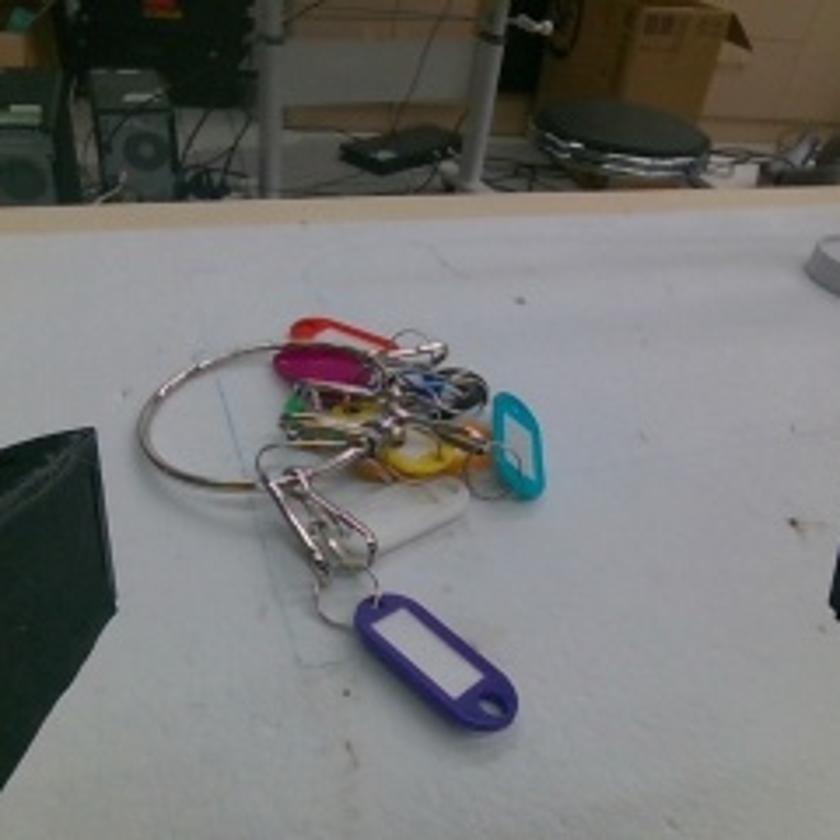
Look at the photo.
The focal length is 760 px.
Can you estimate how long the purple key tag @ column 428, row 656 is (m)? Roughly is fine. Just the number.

0.05

